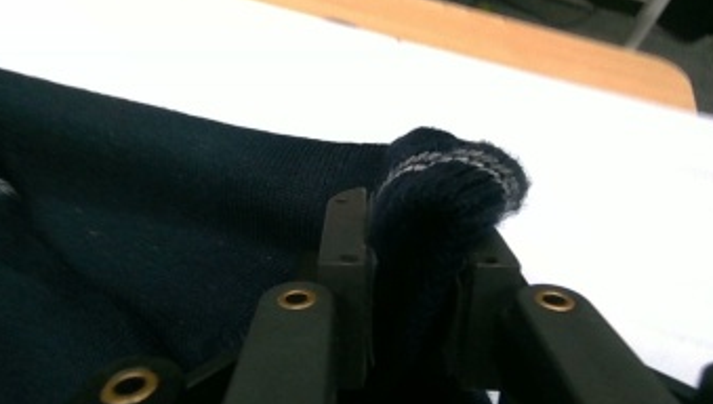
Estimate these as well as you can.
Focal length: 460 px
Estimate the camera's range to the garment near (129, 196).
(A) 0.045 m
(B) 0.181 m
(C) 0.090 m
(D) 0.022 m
(B)
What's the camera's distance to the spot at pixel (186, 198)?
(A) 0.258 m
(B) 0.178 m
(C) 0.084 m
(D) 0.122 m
(B)
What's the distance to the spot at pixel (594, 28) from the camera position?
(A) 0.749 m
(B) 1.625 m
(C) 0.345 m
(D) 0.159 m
(B)
